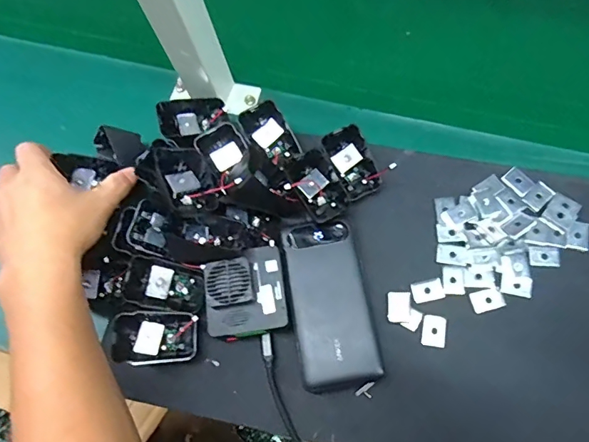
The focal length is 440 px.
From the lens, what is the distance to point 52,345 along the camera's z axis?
0.972ft

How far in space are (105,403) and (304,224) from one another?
220 millimetres

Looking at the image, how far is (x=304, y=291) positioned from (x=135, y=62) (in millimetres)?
353

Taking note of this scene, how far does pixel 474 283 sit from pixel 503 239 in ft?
0.17

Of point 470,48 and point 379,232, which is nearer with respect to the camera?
point 379,232

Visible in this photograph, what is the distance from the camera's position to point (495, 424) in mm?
359

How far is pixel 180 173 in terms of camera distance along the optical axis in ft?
1.38

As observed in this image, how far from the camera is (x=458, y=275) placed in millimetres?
405

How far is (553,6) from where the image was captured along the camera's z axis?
52.5 cm

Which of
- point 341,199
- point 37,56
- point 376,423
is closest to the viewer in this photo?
point 376,423

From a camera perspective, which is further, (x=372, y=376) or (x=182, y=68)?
(x=182, y=68)

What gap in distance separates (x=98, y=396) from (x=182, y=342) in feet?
0.39

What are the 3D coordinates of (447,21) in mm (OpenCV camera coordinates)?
(203, -261, 581)

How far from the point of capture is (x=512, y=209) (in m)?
0.42

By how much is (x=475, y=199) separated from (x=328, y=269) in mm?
164

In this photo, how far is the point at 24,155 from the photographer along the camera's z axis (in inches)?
15.52

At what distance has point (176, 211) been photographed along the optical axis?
0.40 metres

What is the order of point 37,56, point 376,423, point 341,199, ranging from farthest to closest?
point 37,56
point 341,199
point 376,423

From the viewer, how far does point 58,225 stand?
341 mm

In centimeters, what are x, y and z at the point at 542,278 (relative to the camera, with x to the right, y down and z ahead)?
(23.5, 5.4, 39.4)

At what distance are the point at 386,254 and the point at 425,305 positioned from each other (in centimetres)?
6.1

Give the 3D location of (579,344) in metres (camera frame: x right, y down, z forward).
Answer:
(0.263, 0.114, 0.376)

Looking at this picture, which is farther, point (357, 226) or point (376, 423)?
point (357, 226)
